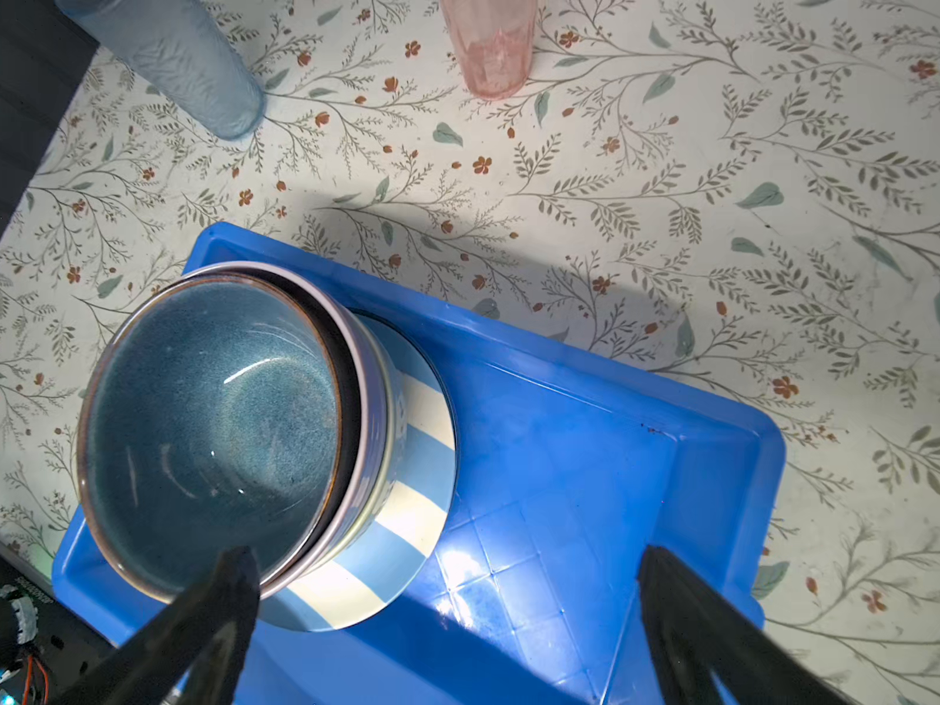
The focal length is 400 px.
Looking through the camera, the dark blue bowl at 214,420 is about 243 mm away.
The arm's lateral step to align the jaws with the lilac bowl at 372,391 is 34 mm to the left.
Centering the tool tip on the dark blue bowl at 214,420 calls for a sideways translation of 143 mm to the left.
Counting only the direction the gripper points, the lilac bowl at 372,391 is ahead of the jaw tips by 94 mm.
